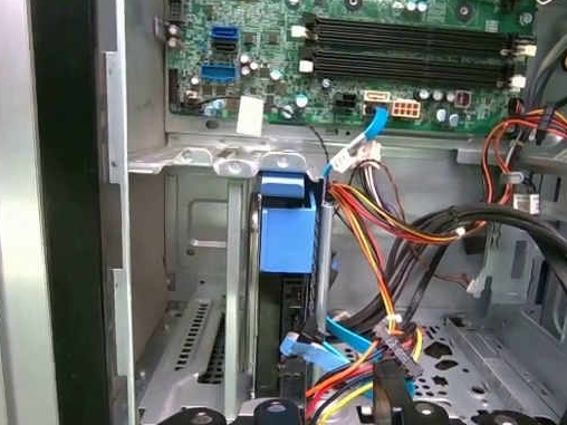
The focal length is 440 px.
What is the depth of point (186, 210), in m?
0.333
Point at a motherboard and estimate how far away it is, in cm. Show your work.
Location: (329, 31)
Opposite edges: (164, 25), (532, 41)
Size in the image = sqrt((532 - 164)^2 + (41 - 25)^2) = 368 px
Physical size: about 24.5 cm
Depth = focal length * physical size / size in the image = 440 * 24.5 / 368 = 29.3 cm
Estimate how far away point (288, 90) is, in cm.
30.4
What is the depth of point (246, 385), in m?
0.199
